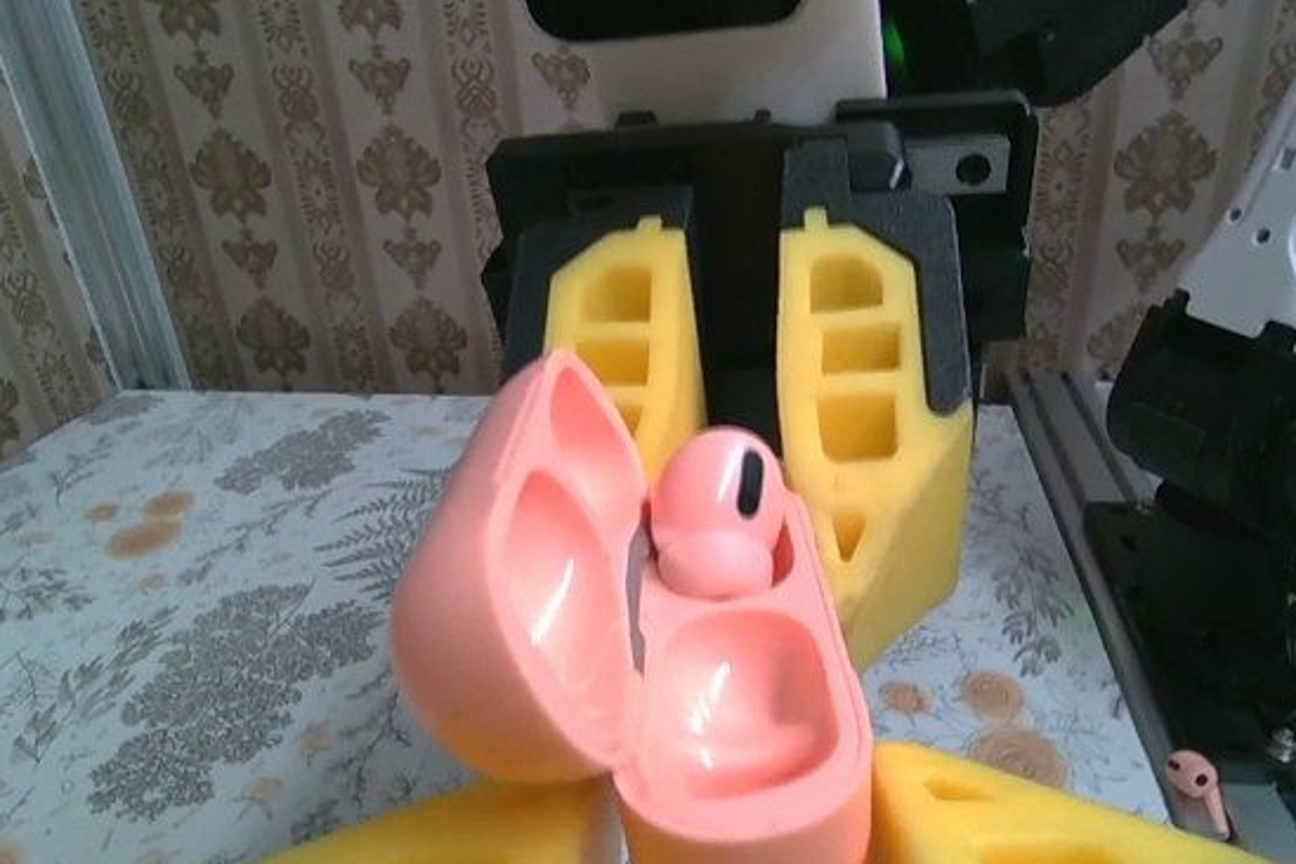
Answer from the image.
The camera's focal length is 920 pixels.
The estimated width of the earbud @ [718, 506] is 15 millimeters.
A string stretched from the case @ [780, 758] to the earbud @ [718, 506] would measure 29 millimeters.
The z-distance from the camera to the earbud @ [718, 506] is 98 millimeters.
